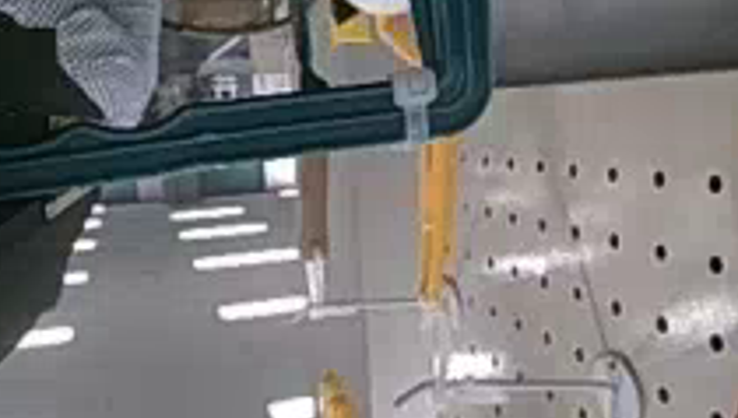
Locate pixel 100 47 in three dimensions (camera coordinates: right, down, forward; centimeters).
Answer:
(-34.9, -21.2, 100.6)

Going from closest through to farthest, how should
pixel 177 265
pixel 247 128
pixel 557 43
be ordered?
pixel 247 128, pixel 557 43, pixel 177 265

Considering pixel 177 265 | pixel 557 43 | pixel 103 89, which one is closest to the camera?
pixel 557 43

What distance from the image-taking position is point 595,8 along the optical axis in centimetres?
36.7

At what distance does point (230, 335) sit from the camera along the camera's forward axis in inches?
156.71

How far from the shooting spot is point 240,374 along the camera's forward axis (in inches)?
150.69

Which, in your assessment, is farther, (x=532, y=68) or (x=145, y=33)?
(x=145, y=33)

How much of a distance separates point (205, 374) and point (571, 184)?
3642mm

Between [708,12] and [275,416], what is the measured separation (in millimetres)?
3617

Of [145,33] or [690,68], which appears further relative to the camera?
[145,33]

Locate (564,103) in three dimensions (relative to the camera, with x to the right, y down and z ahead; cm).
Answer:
(9.1, -4.9, 35.0)

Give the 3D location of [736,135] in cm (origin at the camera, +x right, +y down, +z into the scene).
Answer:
(12.6, -2.5, 25.4)

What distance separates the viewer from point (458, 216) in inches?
18.54

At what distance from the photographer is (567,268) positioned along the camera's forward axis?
361 millimetres

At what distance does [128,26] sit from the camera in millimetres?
1067

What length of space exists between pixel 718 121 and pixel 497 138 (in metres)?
0.164

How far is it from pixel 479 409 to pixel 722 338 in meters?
0.221

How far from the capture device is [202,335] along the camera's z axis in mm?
3946

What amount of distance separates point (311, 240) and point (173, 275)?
12.467 feet

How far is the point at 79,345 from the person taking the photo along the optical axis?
375.1cm

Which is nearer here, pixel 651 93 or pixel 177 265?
pixel 651 93

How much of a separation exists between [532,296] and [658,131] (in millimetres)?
133

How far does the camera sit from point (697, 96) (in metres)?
0.269
